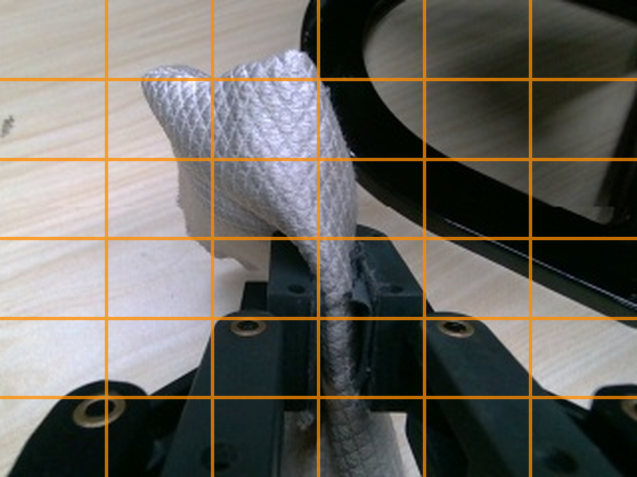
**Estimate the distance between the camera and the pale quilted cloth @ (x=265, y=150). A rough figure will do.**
around 9 centimetres

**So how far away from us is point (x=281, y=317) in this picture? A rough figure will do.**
around 8 centimetres

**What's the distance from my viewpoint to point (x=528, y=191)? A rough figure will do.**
around 24 centimetres

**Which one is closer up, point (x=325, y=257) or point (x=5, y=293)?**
point (x=325, y=257)

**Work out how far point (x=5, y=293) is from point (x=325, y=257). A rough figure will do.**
around 18 centimetres

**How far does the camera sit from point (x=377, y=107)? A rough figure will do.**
around 24 centimetres

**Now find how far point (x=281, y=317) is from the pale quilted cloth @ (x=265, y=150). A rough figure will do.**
around 3 centimetres

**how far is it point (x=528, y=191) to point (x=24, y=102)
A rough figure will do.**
around 29 centimetres

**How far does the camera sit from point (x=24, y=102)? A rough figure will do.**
around 24 centimetres

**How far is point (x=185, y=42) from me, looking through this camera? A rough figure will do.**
around 27 centimetres

